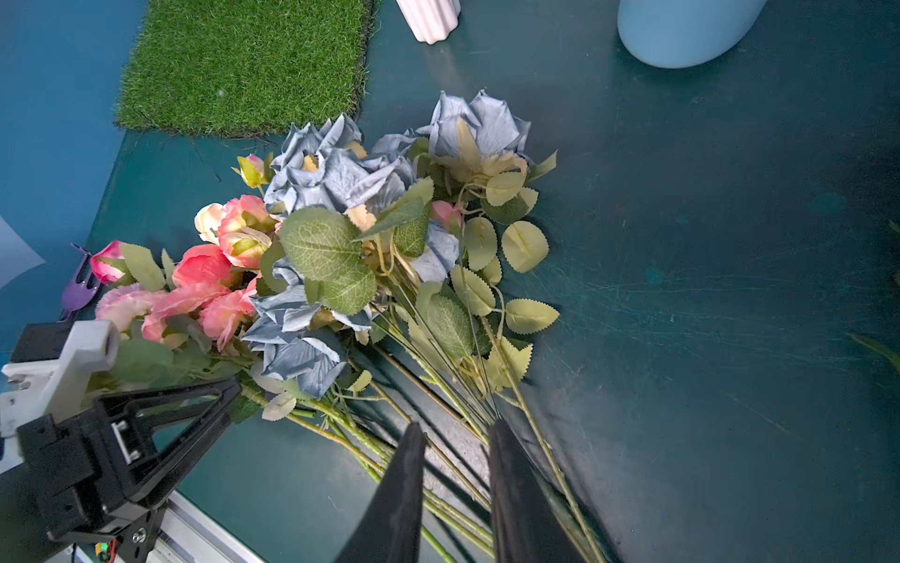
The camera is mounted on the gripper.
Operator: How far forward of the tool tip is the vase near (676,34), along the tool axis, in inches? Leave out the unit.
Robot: 8.6
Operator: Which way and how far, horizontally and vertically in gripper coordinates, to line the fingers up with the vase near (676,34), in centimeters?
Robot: right 16.6 and up 12.7
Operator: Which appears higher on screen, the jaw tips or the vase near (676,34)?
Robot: the vase near (676,34)
